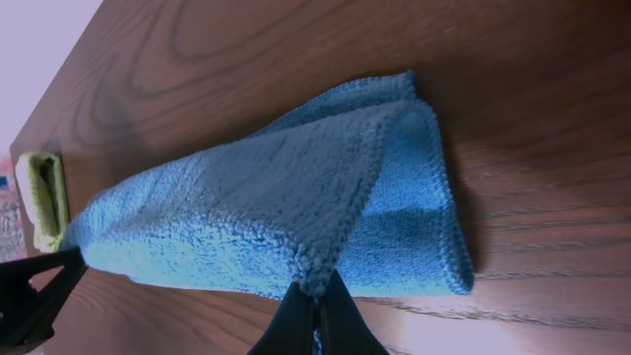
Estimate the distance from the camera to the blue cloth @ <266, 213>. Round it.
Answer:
In this image, the depth of the blue cloth @ <266, 213> is roughly 11 centimetres.
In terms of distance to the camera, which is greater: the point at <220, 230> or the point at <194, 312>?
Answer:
Between the point at <220, 230> and the point at <194, 312>, the object deeper in the scene is the point at <194, 312>.
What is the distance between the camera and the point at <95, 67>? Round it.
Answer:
From where the picture was taken, the point at <95, 67> is about 36 centimetres away.
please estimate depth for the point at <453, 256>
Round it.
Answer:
Judging by eye, the point at <453, 256> is 12 centimetres from the camera.
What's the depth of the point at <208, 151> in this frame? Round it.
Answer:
From the lens, the point at <208, 151> is about 18 centimetres away.
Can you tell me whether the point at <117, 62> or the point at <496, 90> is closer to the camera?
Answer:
In the comparison between the point at <117, 62> and the point at <496, 90>, the closer to the camera is the point at <496, 90>.
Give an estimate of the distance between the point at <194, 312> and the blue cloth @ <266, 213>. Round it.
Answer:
The segment joining the point at <194, 312> and the blue cloth @ <266, 213> has a length of 21 centimetres.
